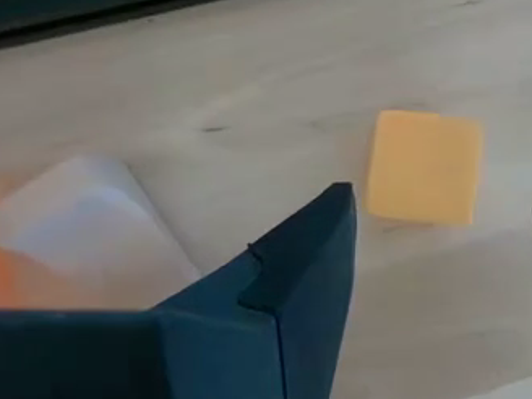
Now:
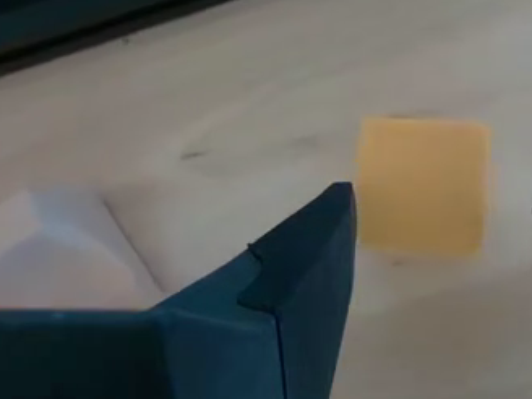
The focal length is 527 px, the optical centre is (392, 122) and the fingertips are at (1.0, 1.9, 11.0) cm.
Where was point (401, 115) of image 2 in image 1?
[403, 108]
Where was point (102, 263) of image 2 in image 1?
[140, 223]
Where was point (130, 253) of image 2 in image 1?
[159, 215]
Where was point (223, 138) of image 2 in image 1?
[239, 116]
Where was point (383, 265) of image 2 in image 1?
[383, 231]
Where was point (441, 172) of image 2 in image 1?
[445, 159]
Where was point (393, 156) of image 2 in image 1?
[404, 145]
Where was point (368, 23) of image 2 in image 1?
[372, 25]
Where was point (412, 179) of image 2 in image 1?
[421, 164]
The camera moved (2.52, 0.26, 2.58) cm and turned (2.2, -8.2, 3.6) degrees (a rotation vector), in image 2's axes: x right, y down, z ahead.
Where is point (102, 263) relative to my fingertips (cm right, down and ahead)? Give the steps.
Same point in image 1: (140, 223)
Lens distortion: small
With the camera's turn undone = (140, 223) rotated by (-2.2, 8.2, -3.6) degrees = (233, 251)
Parallax in x = 233 - 102 = 131 px
Pixels from centre = 233 - 392 = -159 px
Depth = (focal length × move right - pixels from centre × move ahead) / parallax = (527 × 2.52 - (-159) × 2.58) / 131 = (1328.04 - (-410.22)) / 131 = 1738.26 / 131 = 13.3 cm
Right of the camera = (x - centre x) × depth / focal length = (102 - 392) × 13.3 / 527 = -7.3 cm
Down from the camera = (y - centre y) × depth / focal length = (263 - 122) × 13.3 / 527 = 3.6 cm
From the fingertips = (right, down, depth) - fingertips = (-7.3, 3.6, 13.3) - (1.0, 1.9, 11.0) = (-8.3, 1.7, 2.3) cm
Would the fingertips close on that exact spot? no
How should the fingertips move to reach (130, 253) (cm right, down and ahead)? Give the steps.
Same point in image 1: (159, 215)
Lens distortion: small
With the camera's turn undone = (159, 215) rotated by (-2.2, 8.2, -3.6) degrees = (249, 242)
Parallax in x = 249 - 130 = 119 px
Pixels from centre = 249 - 392 = -143 px
Depth = (focal length × move right - pixels from centre × move ahead) / parallax = (527 × 2.52 - (-143) × 2.58) / 119 = (1328.04 - (-368.94)) / 119 = 1696.98 / 119 = 14.3 cm
Right of the camera = (x - centre x) × depth / focal length = (130 - 392) × 14.3 / 527 = -7.1 cm
Down from the camera = (y - centre y) × depth / focal length = (253 - 122) × 14.3 / 527 = 3.6 cm
From the fingertips = (right, down, depth) - fingertips = (-7.1, 3.6, 14.3) - (1.0, 1.9, 11.0) = (-8.1, 1.7, 3.3) cm
Would the fingertips close on that exact spot? no
